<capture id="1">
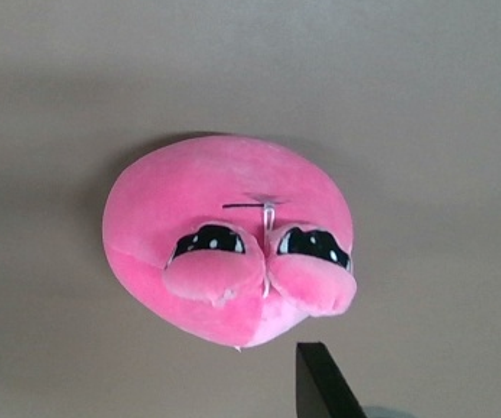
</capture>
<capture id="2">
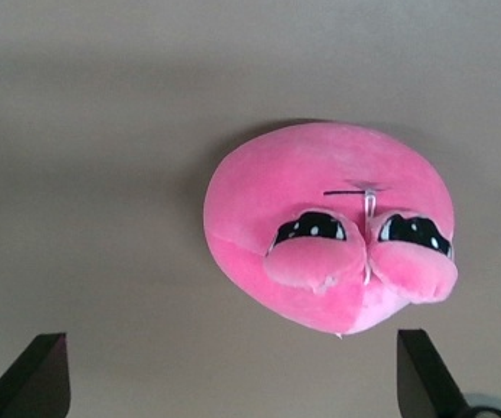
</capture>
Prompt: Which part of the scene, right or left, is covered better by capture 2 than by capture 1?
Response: left

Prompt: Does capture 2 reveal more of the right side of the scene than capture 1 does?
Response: no

